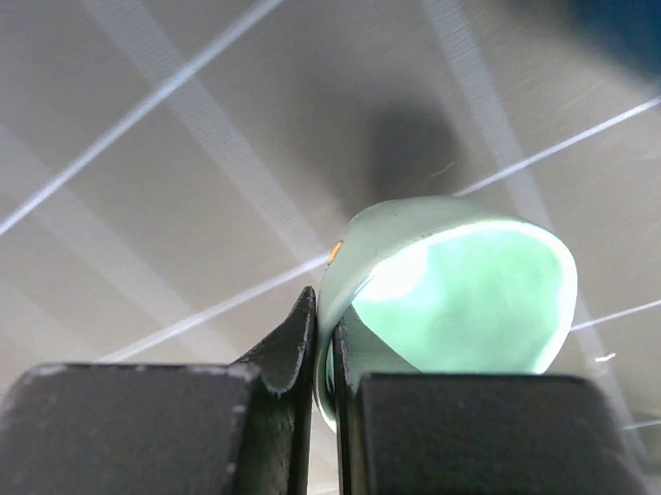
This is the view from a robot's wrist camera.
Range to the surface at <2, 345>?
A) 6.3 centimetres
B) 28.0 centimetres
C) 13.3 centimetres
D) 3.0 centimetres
B) 28.0 centimetres
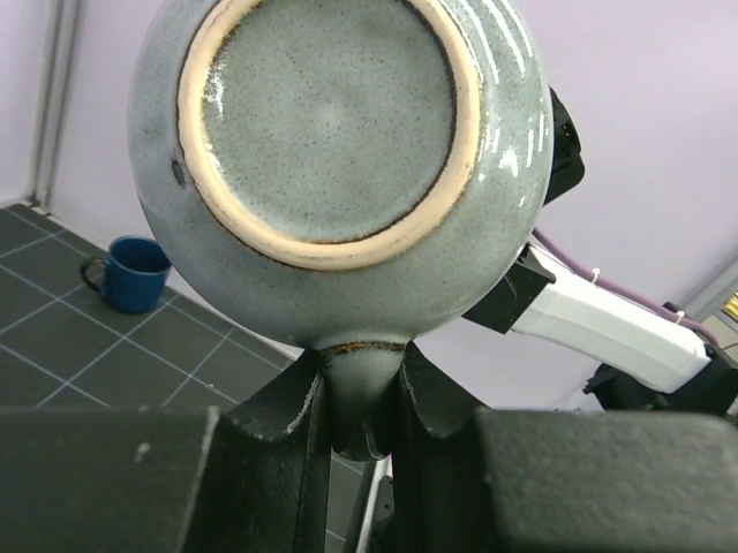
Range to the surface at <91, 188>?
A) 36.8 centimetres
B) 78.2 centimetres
B) 78.2 centimetres
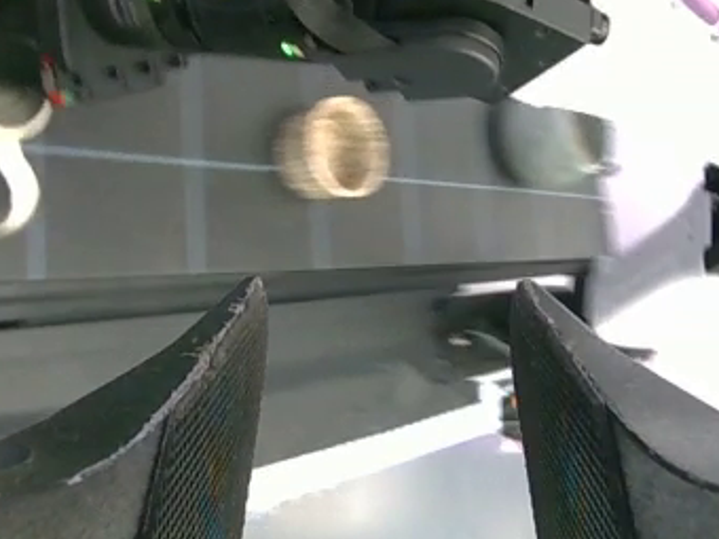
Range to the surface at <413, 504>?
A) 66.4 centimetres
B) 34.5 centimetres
A) 66.4 centimetres
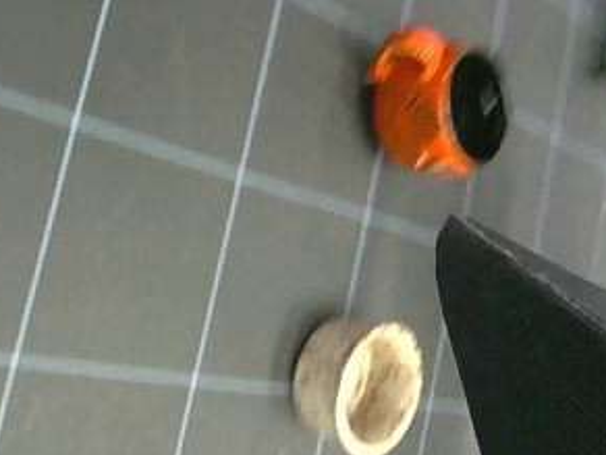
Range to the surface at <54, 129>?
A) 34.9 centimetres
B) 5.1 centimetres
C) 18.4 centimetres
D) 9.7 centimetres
A) 34.9 centimetres
